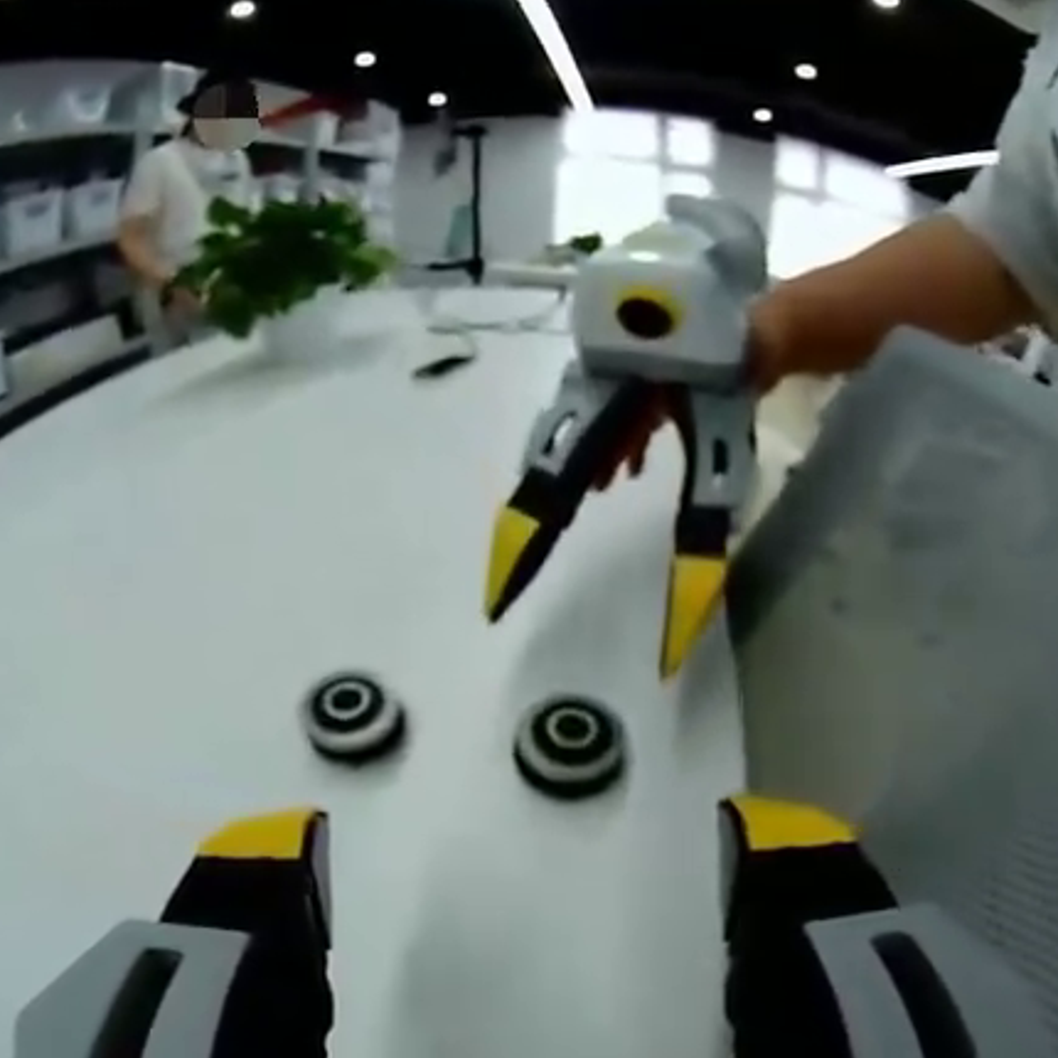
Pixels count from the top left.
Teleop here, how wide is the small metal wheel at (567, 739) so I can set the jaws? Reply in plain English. The breadth of the small metal wheel at (567, 739) is about 1.7 in.
